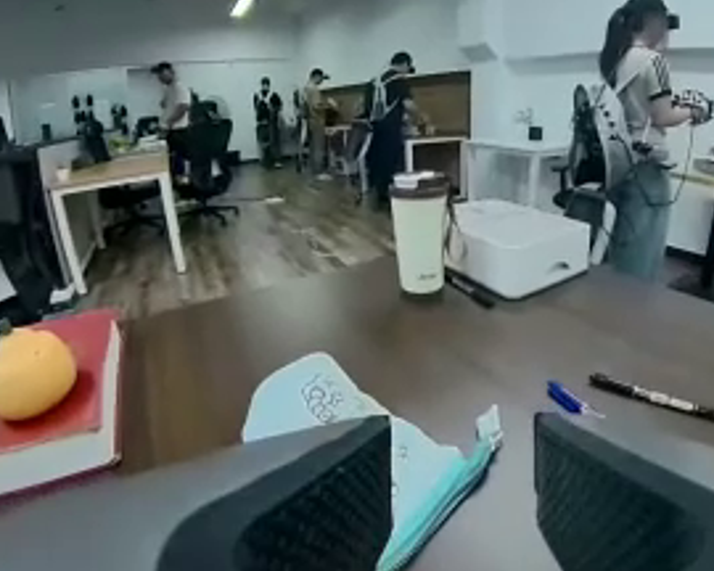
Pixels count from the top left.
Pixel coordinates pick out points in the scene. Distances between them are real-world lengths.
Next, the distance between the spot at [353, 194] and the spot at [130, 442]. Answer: 4.49 m
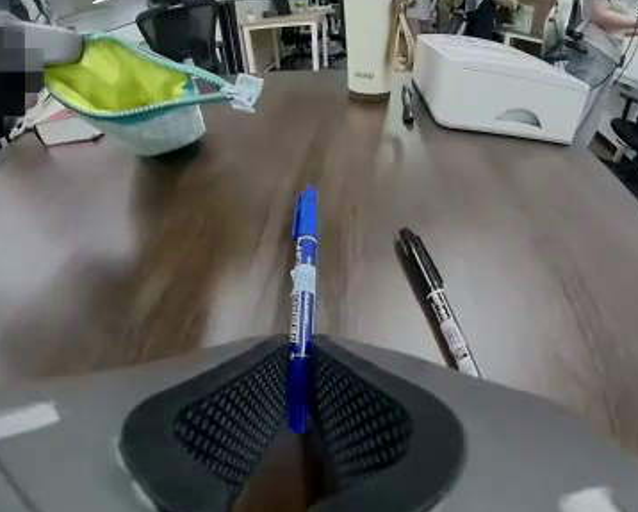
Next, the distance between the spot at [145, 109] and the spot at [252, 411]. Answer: 0.19 m
